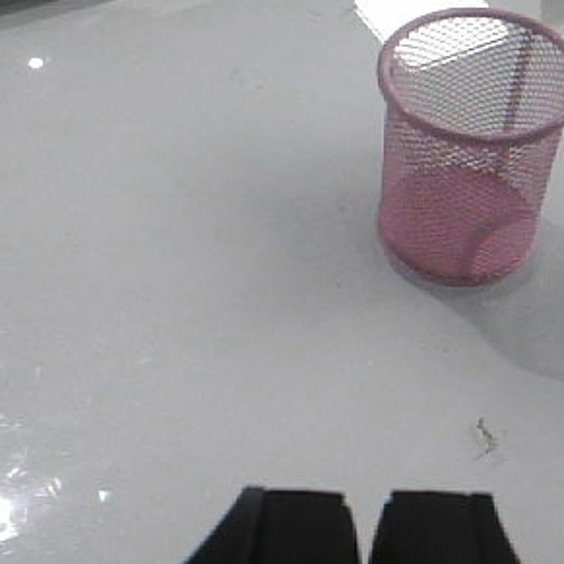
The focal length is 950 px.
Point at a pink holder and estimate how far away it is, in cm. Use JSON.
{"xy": [481, 84], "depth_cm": 44.9}
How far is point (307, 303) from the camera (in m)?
0.453
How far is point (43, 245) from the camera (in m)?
0.471
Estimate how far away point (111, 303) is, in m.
0.450
